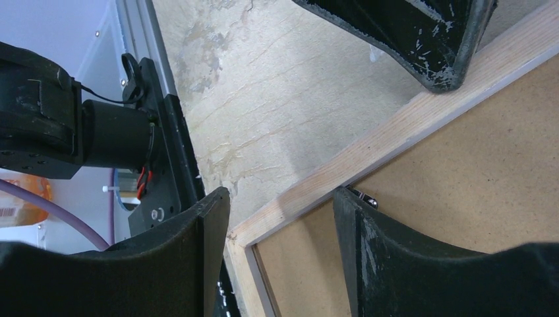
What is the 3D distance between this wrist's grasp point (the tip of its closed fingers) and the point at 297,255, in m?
0.044

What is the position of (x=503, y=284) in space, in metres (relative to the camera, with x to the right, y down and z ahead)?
(0.030, 0.017, 0.039)

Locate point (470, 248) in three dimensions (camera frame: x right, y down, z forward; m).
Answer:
(0.075, 0.034, 0.114)

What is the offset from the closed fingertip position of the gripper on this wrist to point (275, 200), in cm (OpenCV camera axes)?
(-0.4, 0.7, 2.1)

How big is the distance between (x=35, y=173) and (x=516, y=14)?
32.3 cm

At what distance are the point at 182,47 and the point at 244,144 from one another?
0.151 m

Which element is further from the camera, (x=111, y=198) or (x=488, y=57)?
(x=111, y=198)

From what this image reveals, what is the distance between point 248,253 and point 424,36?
15.3 centimetres

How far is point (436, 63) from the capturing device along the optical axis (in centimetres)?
10.0

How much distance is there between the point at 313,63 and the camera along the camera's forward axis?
0.185 m

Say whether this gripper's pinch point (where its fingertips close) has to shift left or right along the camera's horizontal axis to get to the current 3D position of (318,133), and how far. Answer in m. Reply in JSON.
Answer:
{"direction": "right", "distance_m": 0.022}

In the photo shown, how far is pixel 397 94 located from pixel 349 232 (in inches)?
3.09

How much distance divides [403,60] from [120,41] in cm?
42.1

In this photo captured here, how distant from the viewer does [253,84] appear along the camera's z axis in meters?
0.221

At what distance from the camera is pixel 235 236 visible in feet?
0.624

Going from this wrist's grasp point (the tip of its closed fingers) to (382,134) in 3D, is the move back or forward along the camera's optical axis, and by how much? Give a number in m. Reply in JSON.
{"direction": "back", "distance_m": 0.019}

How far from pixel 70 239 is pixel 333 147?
1.715 ft

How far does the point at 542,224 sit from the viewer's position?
0.329 ft

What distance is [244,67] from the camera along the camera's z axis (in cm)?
22.8

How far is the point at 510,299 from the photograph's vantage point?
0.038 m

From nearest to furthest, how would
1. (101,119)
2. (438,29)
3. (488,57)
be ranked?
(438,29)
(488,57)
(101,119)

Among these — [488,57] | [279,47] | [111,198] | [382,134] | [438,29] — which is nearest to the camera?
[438,29]

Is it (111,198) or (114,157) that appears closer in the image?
(114,157)

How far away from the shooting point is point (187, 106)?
0.281 metres

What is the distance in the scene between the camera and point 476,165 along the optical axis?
11.5 cm

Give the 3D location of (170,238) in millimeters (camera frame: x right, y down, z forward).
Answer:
(-33, 21, 81)

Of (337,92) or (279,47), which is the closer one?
(337,92)
